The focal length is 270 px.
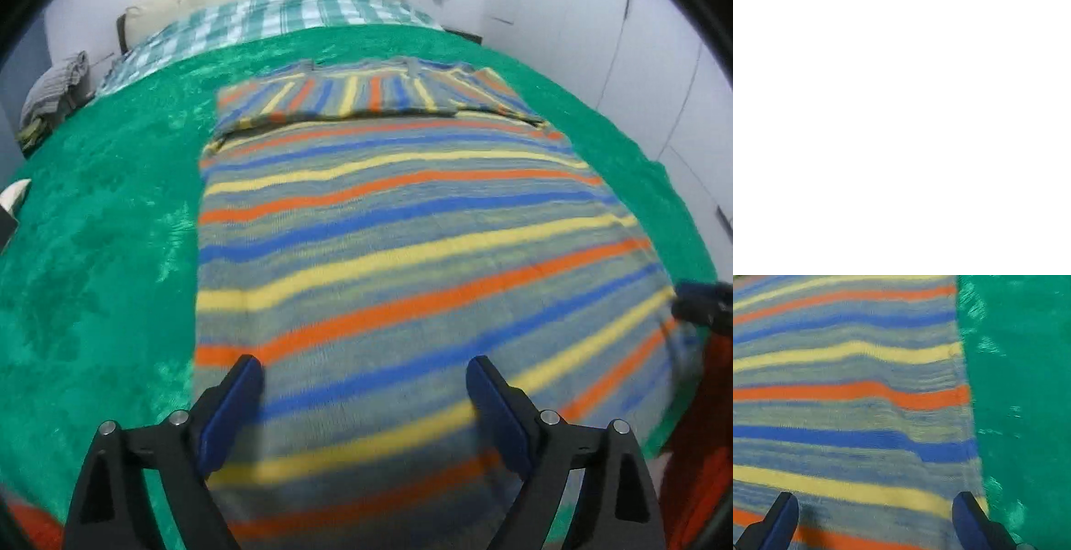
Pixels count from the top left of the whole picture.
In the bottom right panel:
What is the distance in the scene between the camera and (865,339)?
0.159 meters

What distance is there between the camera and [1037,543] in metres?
0.100

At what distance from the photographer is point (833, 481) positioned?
0.410ft

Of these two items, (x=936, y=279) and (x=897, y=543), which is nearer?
(x=897, y=543)

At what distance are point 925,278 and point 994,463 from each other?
0.142 metres

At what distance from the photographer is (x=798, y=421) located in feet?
0.465

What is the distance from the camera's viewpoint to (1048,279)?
17.2 centimetres

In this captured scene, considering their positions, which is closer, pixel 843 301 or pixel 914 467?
pixel 914 467

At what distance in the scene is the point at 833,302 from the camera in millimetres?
183

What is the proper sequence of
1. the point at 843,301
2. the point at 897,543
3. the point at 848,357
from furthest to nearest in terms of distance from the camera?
1. the point at 843,301
2. the point at 848,357
3. the point at 897,543

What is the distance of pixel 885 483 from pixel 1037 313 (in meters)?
0.145

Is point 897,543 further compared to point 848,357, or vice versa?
point 848,357

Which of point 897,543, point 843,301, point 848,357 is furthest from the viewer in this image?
point 843,301

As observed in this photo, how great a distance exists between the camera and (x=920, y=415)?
0.437 feet

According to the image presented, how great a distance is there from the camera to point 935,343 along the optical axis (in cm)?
15.2

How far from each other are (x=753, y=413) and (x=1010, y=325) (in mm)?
169

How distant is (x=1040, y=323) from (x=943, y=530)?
13.7cm

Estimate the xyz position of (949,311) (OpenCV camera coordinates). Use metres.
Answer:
(0.032, -0.065, 0.164)

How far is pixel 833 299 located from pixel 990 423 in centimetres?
14.2

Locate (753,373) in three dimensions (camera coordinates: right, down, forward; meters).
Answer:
(-0.101, -0.028, 0.164)

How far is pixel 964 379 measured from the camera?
139 mm

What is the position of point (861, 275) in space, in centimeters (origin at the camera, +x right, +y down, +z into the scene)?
(-3.0, -11.1, 19.6)

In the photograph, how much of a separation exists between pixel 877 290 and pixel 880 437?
0.379 ft
